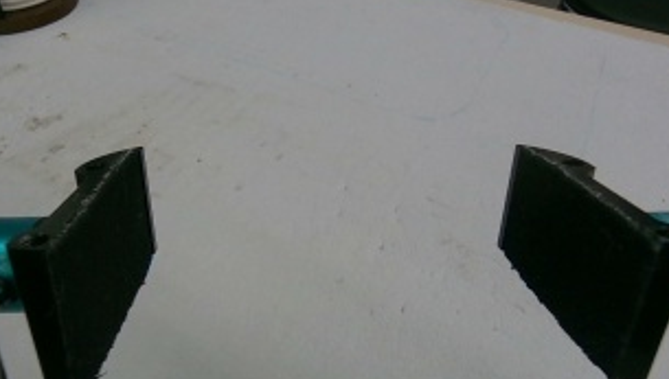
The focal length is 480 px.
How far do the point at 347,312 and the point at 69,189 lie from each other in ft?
0.507

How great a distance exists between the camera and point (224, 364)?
0.579ft

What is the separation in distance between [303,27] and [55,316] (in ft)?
1.151

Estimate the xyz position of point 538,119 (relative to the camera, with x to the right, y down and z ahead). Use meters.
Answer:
(0.126, -0.044, 0.312)

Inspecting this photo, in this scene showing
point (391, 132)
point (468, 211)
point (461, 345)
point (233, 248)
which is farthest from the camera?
point (391, 132)

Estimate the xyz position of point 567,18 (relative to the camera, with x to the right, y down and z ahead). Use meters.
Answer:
(0.195, -0.145, 0.426)

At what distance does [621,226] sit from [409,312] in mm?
128

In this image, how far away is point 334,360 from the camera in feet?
0.598

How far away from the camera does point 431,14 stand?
1.364 feet

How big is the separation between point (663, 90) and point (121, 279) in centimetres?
38.0

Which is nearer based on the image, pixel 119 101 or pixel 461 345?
pixel 461 345

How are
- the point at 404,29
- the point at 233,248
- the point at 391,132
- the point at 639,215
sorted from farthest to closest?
the point at 404,29
the point at 391,132
the point at 233,248
the point at 639,215

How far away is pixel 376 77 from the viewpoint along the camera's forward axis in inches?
13.16

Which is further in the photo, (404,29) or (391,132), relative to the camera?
(404,29)

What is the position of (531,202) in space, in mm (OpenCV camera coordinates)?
(42, 3, 108)

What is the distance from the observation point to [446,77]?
342 millimetres

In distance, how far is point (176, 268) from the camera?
206mm

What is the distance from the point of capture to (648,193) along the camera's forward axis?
0.269 meters

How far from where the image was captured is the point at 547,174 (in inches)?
4.04

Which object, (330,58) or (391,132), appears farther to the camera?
(330,58)

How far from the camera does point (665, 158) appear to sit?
29.2 cm

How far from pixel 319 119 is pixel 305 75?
5.3cm

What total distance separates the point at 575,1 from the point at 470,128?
0.920 metres
